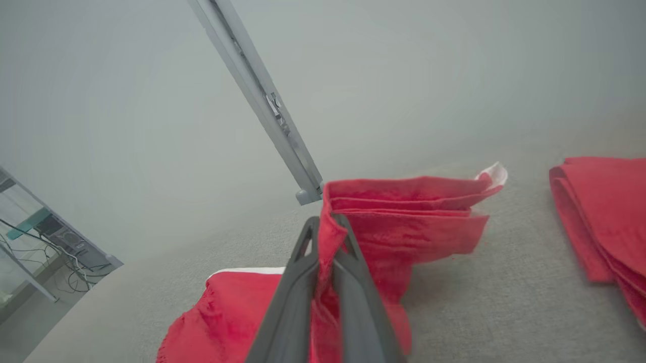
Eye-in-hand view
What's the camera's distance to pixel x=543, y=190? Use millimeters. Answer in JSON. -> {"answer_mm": 213}
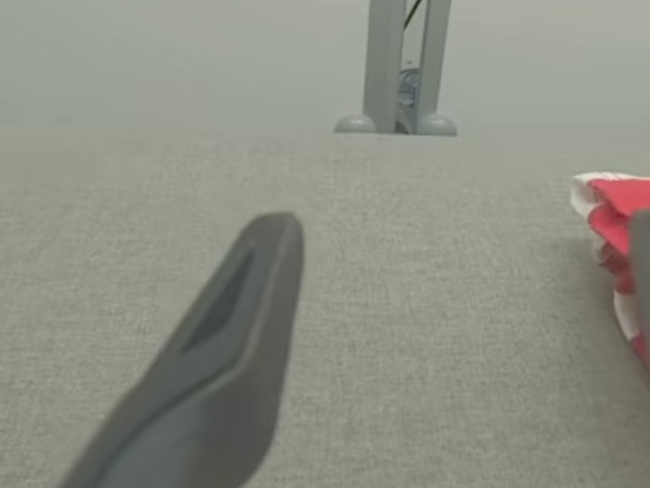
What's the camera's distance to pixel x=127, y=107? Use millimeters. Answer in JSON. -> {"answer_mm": 764}
